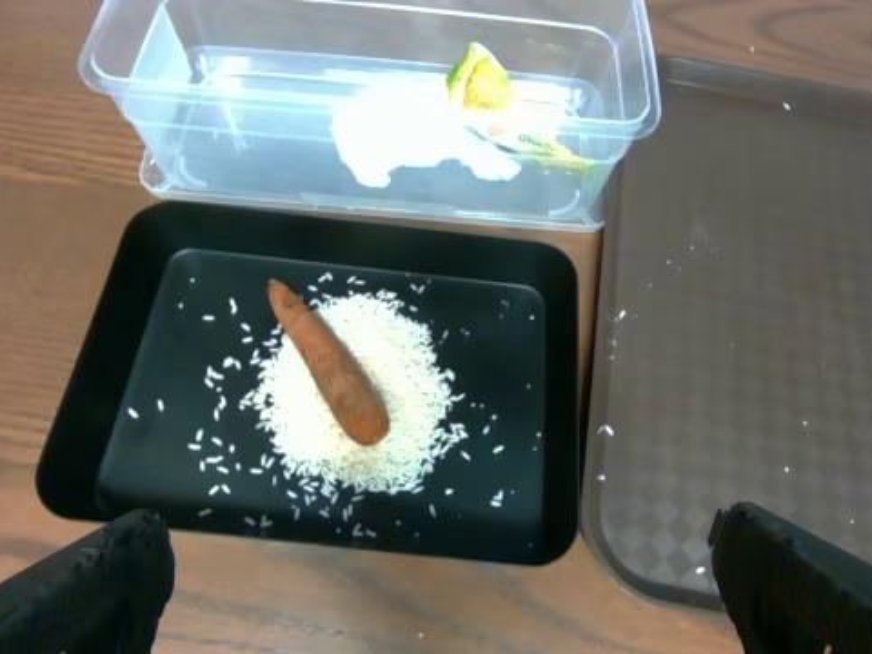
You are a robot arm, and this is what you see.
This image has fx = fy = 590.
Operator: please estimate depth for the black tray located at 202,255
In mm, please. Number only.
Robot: 386
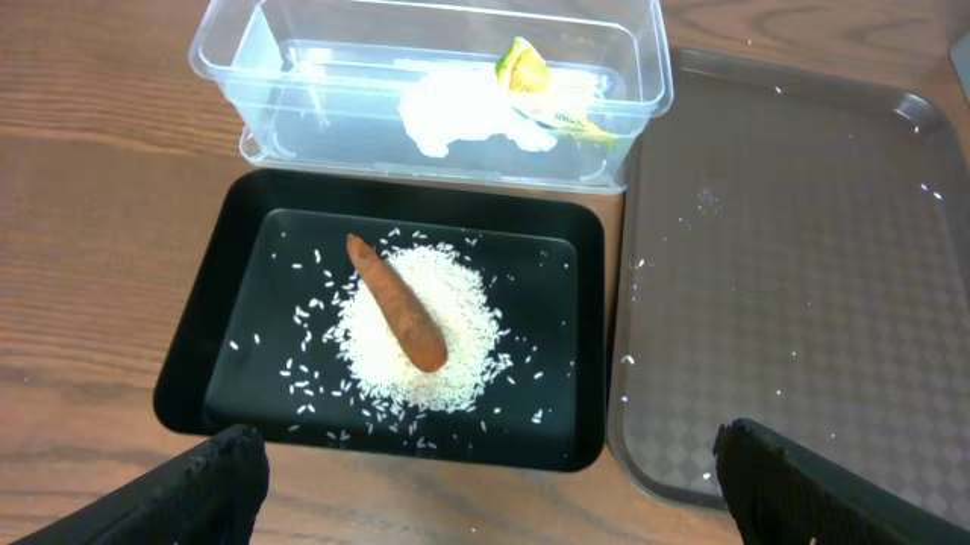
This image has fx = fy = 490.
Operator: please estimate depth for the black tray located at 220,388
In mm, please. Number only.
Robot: 328
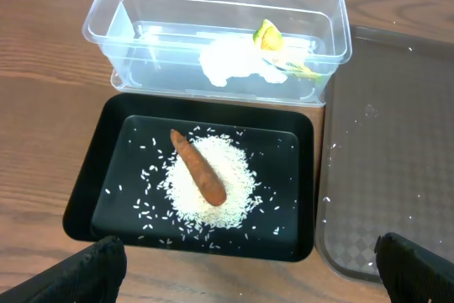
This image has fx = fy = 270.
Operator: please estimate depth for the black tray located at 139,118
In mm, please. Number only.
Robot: 386
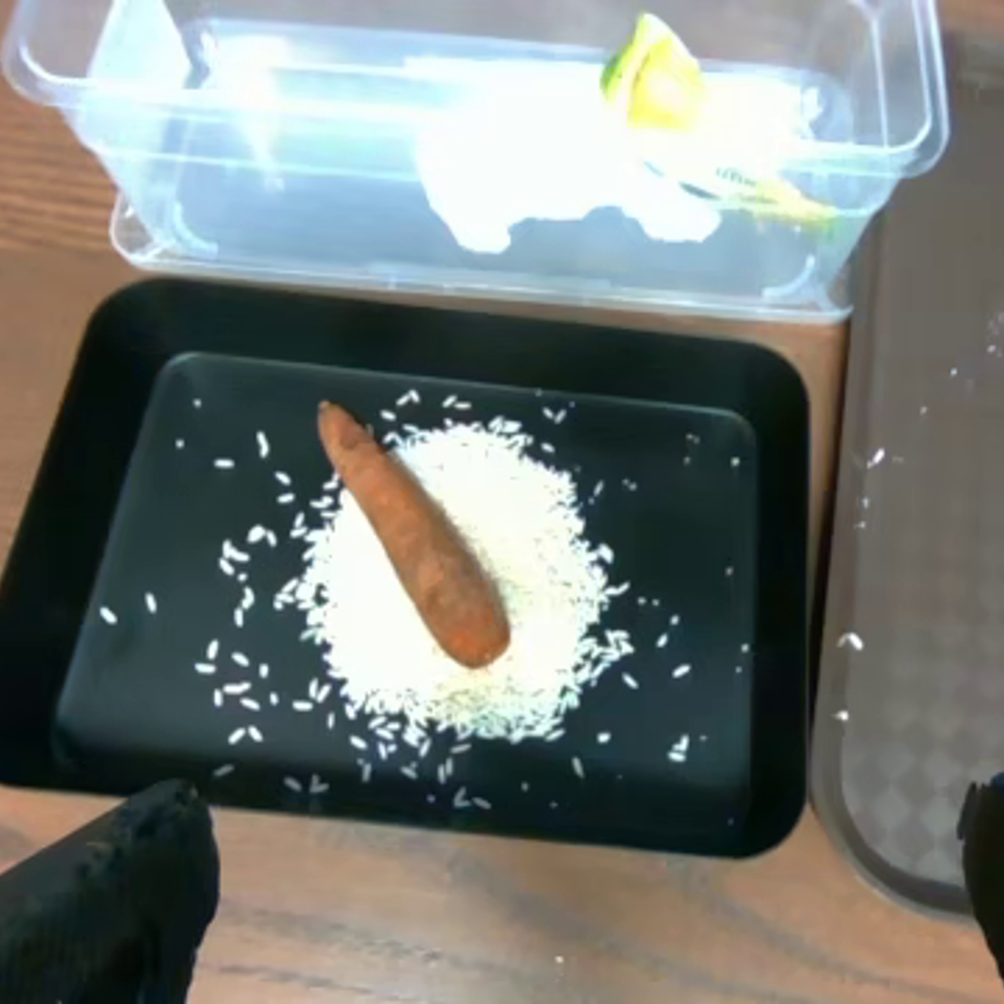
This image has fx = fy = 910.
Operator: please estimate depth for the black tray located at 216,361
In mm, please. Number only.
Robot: 374
